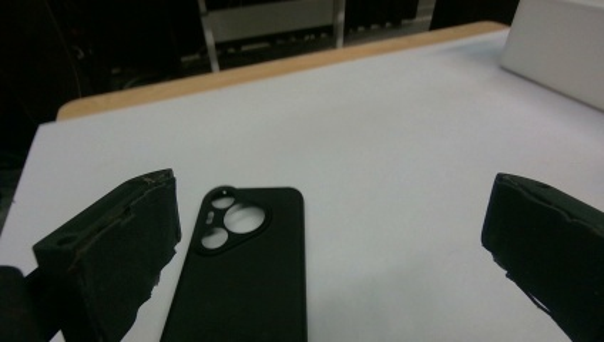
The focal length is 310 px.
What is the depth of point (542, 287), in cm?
7.2
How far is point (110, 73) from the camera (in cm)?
179.2
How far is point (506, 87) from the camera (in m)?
0.385
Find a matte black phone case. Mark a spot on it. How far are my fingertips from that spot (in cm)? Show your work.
Where the fingertips would meet: pixel (328, 192), depth ~ 11.4 cm
Matte black phone case: pixel (240, 297), depth ~ 17.9 cm
Ahead = object depth - fingertip depth = 17.9 - 11.4 = 6.5 cm
Right of the fingertips ~ -4.5 cm
Down from the fingertips ~ 6.5 cm
Straight-line distance = sqrt(ahead**2 + right**2 + down**2) = sqrt(6.5**2 + (-4.5)**2 + 6.5**2) = 10.2 cm
